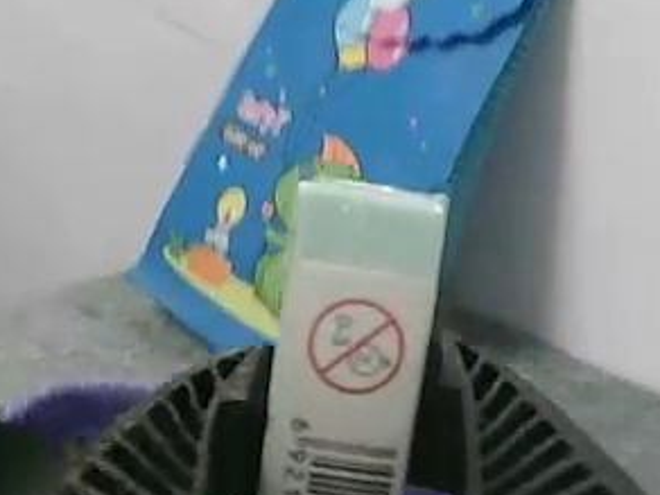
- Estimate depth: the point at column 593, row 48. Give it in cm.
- Around 49.9 centimeters.
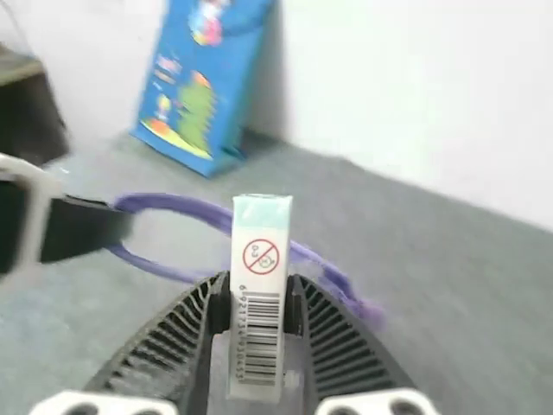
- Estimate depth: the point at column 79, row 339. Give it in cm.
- Around 36.2 centimeters.
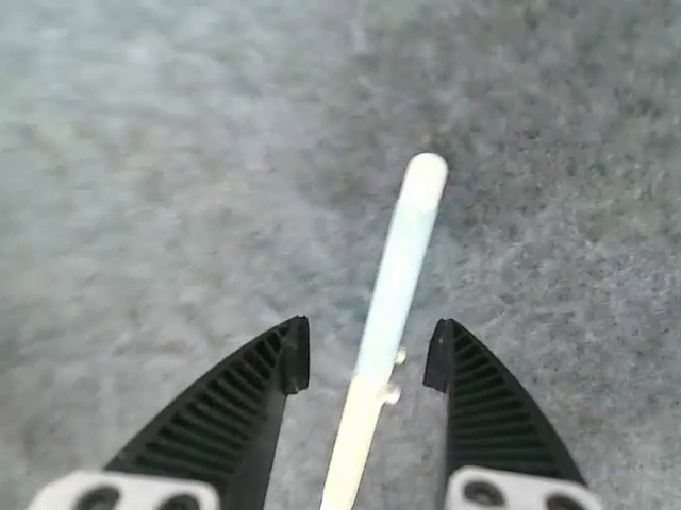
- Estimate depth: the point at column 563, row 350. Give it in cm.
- Around 16.2 centimeters.
